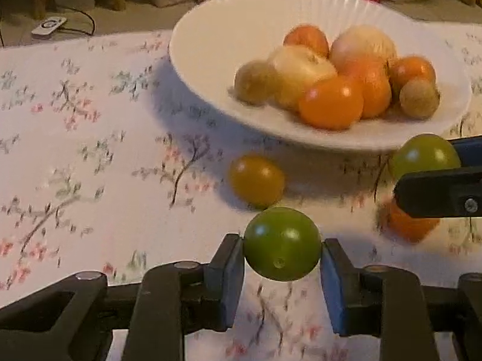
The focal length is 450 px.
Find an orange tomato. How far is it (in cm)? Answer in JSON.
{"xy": [332, 105], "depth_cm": 25.8}
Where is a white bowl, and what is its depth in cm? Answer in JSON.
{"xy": [242, 26], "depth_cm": 34.7}
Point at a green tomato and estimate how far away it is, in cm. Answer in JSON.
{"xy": [282, 241], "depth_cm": 15.0}
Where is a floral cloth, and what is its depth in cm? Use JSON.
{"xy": [27, 168], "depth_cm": 24.3}
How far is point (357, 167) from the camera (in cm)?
27.7
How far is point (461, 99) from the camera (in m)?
0.284
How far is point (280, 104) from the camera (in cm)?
28.7
